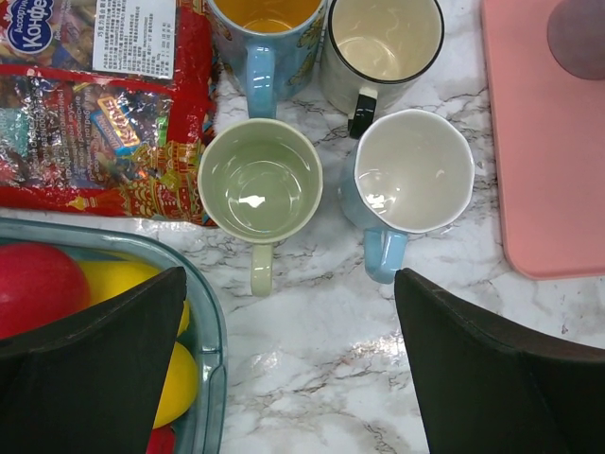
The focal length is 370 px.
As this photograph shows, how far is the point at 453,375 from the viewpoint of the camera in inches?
3.66

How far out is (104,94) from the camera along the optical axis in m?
0.296

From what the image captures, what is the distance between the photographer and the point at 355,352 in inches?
13.57

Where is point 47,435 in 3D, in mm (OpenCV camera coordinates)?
(-50, 40, 72)

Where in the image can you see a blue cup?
(413, 170)

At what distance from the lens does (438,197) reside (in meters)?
0.260

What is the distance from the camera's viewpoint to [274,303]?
0.341 meters

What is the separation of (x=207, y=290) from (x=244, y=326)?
94 millimetres

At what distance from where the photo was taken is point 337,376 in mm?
342

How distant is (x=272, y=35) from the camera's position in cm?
23.2

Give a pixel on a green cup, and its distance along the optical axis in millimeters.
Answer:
(260, 181), 344 millimeters

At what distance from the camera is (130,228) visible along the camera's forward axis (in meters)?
0.334

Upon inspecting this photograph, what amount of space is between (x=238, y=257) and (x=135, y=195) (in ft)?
0.337

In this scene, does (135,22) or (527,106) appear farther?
(527,106)

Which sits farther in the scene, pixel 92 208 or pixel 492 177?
pixel 492 177

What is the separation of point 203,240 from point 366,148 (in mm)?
172

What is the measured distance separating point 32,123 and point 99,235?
127 mm

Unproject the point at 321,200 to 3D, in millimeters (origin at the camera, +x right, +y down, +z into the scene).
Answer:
(16, -30, 349)

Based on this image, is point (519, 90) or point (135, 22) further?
point (519, 90)
